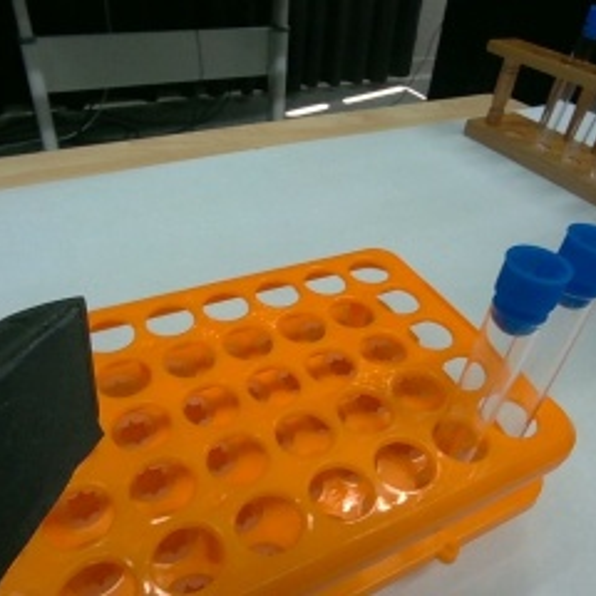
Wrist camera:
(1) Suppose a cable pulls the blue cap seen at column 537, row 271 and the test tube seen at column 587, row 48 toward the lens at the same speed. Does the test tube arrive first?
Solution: no
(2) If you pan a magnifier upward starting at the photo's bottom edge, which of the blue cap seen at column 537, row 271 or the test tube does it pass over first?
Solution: the blue cap
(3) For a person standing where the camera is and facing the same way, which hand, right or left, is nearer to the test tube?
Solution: right
